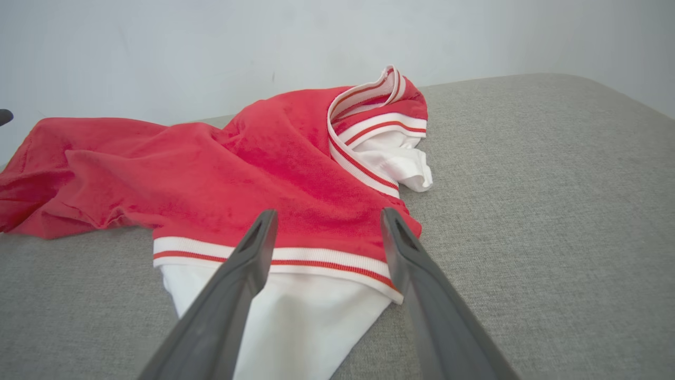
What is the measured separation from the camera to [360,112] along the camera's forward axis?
21.5 cm

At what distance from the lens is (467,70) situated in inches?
20.21

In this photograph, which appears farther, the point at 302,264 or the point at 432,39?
the point at 432,39

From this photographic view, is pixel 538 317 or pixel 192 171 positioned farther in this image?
pixel 192 171

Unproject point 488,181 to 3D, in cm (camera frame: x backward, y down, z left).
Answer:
(-19.6, -2.2, -11.5)

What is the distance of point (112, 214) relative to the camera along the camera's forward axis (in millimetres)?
198

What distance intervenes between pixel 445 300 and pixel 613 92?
0.43 meters

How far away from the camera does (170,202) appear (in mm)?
188

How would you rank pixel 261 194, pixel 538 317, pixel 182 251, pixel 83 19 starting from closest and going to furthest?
1. pixel 538 317
2. pixel 182 251
3. pixel 261 194
4. pixel 83 19

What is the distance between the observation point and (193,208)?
0.602ft

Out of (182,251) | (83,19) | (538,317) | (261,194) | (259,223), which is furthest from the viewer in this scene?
(83,19)

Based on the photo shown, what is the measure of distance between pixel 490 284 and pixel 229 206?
17.3cm

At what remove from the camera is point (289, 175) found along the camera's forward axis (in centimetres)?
19.0

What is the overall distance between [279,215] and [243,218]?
26 millimetres

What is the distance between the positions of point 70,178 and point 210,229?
166mm

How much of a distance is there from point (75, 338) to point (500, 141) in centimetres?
35.2

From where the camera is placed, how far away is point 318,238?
16.7 cm

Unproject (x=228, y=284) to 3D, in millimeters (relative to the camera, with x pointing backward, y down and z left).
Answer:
(-76, 22, 32)

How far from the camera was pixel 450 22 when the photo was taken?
0.46 m

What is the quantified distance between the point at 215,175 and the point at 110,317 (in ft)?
0.38

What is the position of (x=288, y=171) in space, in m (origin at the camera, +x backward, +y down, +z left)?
(-0.190, -0.028, 0.036)

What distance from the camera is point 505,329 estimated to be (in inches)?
4.98

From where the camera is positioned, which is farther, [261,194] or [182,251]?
[261,194]
